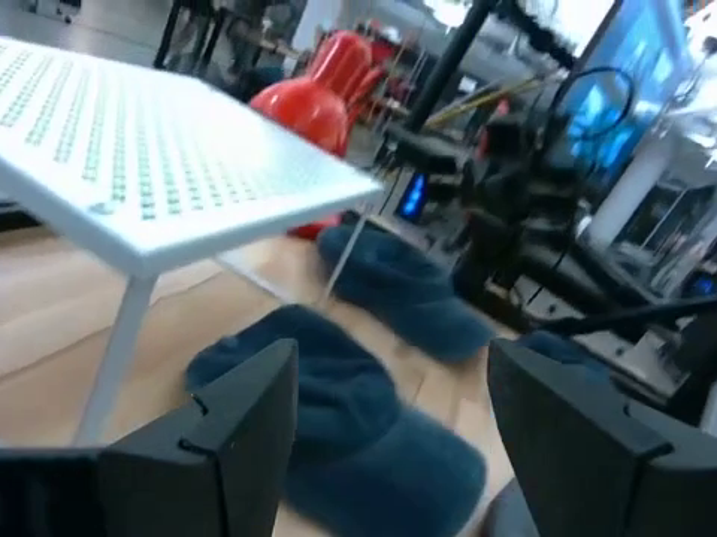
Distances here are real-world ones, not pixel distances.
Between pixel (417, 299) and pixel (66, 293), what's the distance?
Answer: approximately 30.0 cm
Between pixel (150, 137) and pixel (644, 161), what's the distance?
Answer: approximately 233.7 cm
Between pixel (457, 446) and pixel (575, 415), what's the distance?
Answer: approximately 25.7 cm
